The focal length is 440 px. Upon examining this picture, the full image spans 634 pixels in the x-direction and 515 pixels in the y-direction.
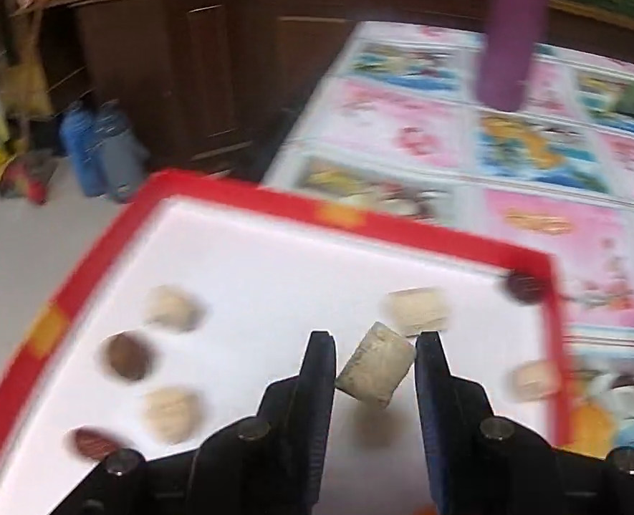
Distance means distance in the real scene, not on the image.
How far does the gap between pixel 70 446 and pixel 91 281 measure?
96 mm

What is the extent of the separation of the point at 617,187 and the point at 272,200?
30.9cm

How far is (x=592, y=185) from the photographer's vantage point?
1.103 ft

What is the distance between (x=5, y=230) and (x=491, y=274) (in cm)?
187.8

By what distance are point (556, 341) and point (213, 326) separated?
0.184m

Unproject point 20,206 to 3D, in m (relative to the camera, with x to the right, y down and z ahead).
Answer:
(-1.303, -0.193, 1.601)

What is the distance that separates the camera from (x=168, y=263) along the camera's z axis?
0.264 m

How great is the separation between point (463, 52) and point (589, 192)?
302 mm

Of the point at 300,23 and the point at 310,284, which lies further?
the point at 300,23

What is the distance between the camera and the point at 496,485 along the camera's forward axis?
6.9 centimetres

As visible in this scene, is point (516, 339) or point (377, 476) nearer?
point (377, 476)

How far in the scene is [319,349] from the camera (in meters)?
0.116

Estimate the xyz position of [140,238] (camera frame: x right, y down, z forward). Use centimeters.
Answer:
(-11.7, -1.1, 27.6)

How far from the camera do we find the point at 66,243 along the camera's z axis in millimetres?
1433

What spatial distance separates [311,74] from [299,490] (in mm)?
1476

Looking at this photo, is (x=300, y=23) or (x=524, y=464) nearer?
(x=524, y=464)

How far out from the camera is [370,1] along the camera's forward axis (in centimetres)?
116.0

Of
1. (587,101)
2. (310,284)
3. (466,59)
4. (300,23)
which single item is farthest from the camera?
(300,23)

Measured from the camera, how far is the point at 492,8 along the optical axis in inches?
14.72

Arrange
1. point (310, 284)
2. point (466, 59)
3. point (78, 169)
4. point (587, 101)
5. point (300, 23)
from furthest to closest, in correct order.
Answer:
point (78, 169) > point (300, 23) > point (466, 59) > point (587, 101) > point (310, 284)

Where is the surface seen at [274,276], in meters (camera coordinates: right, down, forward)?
(-0.025, 0.011, 0.260)

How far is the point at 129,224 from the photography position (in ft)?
0.861

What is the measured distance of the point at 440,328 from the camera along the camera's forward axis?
9.31 inches
